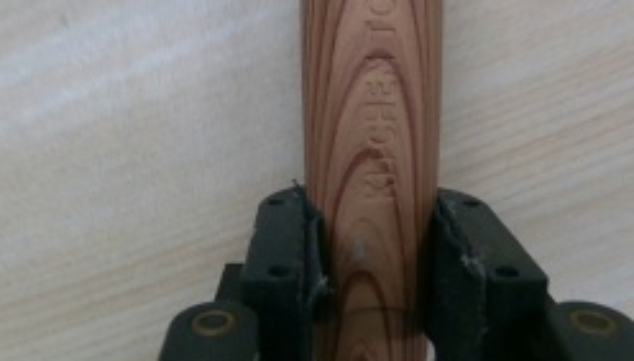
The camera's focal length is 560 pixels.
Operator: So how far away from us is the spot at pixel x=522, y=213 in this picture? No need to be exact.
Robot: 0.14 meters.
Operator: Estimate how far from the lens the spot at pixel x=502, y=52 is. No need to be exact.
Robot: 0.13 meters.
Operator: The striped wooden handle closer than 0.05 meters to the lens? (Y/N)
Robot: N.
